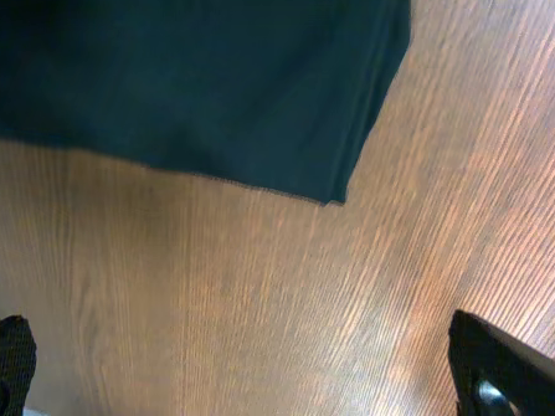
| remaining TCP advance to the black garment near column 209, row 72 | 12.4 centimetres |
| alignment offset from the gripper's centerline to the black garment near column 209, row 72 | left by 0.9 centimetres; up by 4.3 centimetres |
